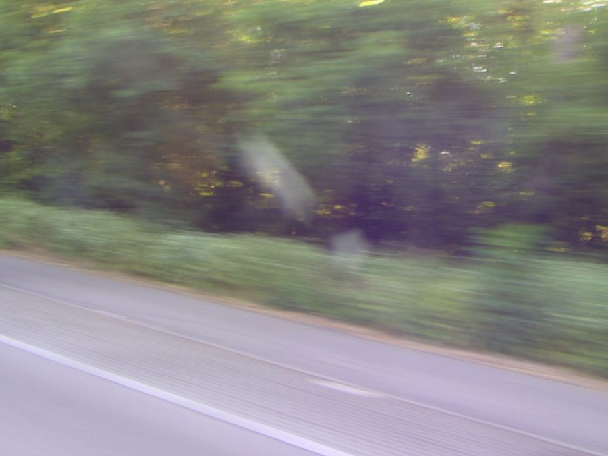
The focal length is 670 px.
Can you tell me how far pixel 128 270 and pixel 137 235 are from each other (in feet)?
2.41

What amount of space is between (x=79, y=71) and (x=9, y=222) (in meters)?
7.45

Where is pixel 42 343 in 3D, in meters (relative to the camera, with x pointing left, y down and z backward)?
(2.91, 1.28, -8.19)

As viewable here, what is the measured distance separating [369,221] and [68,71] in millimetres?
14703

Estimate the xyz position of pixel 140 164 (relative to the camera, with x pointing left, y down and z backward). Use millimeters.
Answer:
(3418, -1301, -15306)

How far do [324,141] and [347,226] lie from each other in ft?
59.4

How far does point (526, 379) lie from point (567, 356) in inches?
36.3

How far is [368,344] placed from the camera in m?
9.73

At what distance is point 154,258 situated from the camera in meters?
14.5

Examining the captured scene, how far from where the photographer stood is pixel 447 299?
32.2 feet

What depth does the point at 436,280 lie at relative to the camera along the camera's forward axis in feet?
36.5

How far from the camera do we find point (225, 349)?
344 inches

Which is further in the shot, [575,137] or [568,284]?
[575,137]

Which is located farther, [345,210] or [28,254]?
[345,210]

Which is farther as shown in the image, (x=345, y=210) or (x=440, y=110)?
(x=345, y=210)

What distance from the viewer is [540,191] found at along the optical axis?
21.2m

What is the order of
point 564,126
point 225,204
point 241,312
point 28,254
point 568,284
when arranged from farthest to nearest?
point 225,204 > point 28,254 > point 241,312 > point 564,126 > point 568,284

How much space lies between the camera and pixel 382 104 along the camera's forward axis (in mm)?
12735

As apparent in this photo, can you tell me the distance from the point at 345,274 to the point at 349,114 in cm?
298

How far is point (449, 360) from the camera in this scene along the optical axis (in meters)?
8.85

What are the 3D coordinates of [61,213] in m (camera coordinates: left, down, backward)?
(5.98, -0.32, -18.23)

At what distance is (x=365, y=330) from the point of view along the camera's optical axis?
1068 centimetres

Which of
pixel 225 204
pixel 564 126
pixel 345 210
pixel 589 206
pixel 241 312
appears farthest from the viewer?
pixel 345 210
